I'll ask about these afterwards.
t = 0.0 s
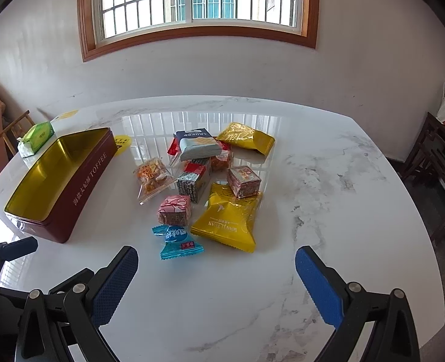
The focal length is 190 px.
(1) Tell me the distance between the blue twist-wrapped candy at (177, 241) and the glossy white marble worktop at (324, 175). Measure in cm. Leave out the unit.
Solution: 26.6
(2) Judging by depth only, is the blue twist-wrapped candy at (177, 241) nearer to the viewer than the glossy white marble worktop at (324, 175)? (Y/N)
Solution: Y
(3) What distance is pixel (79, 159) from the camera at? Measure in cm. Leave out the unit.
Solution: 32.6
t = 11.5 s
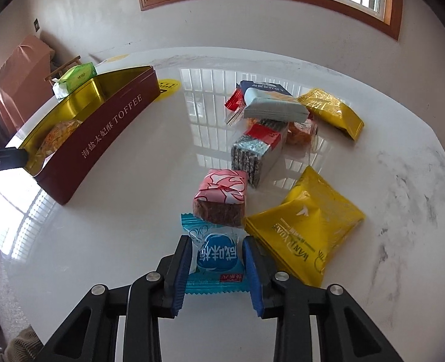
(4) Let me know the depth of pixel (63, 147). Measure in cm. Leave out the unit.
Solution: 13.6
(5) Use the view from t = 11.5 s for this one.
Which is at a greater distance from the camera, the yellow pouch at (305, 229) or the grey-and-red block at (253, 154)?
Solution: grey-and-red block
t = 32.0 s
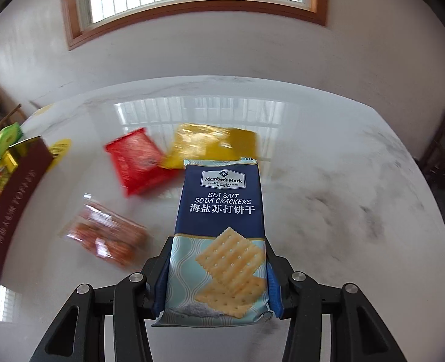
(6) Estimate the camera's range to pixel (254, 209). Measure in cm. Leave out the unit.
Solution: 12.2
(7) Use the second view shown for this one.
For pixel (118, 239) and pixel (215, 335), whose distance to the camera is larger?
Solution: pixel (118, 239)
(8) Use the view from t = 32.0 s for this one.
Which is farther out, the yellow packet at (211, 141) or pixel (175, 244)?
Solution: yellow packet at (211, 141)
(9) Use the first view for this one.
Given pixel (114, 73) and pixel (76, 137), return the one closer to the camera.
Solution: pixel (76, 137)
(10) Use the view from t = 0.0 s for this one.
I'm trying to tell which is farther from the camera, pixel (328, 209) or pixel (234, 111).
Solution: pixel (234, 111)
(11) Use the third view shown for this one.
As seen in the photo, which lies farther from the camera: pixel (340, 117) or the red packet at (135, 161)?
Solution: pixel (340, 117)
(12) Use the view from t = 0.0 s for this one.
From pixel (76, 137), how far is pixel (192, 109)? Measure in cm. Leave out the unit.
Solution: 30.9
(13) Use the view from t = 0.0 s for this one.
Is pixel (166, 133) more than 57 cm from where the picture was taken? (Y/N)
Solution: N
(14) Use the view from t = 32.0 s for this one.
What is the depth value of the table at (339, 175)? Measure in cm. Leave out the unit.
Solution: 19.1
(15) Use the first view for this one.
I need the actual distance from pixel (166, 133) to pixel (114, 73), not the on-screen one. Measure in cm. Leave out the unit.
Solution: 103.7
